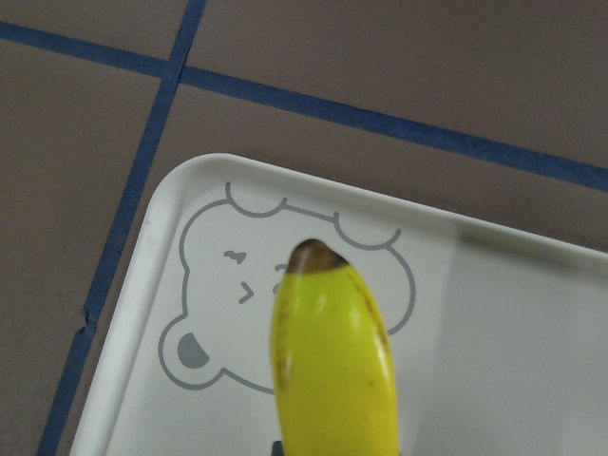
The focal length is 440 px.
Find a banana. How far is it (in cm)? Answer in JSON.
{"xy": [330, 351], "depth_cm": 10.9}
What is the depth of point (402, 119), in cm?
20.7
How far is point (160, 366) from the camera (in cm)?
21.0
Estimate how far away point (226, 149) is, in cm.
21.9
